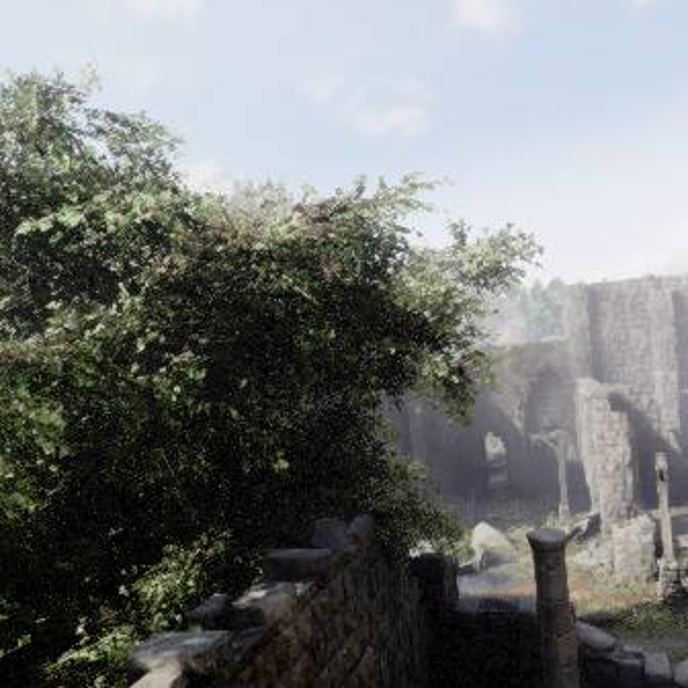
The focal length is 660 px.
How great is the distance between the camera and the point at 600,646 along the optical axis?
1226 centimetres

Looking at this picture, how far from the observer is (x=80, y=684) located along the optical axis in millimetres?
6910

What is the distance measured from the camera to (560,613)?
979 cm

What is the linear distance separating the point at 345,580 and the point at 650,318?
37978mm

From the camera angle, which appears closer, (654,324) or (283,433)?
(283,433)

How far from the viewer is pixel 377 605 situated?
939 centimetres

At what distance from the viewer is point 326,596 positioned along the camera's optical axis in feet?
25.6

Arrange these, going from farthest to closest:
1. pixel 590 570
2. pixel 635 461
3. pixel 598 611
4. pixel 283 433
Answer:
1. pixel 635 461
2. pixel 590 570
3. pixel 598 611
4. pixel 283 433

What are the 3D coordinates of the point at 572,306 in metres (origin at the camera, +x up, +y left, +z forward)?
(2.36, -14.88, 41.64)

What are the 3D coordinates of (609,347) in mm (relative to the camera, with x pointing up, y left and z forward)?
(-285, -17203, 41360)

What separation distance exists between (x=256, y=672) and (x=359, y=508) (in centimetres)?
418

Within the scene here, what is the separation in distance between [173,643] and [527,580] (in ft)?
69.3

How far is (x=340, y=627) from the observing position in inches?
317

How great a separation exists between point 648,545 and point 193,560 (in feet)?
63.4

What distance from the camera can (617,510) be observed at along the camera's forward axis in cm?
2690

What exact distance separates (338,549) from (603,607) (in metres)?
16.1

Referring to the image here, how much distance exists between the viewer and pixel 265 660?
20.3 ft

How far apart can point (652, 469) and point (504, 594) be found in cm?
1318

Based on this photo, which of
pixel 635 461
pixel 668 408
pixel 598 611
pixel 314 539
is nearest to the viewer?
pixel 314 539

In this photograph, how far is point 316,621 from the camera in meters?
7.43

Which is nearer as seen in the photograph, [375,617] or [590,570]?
[375,617]

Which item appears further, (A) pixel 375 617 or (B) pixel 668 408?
(B) pixel 668 408

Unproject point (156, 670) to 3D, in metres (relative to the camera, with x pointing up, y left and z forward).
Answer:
(-2.64, 1.49, 5.32)
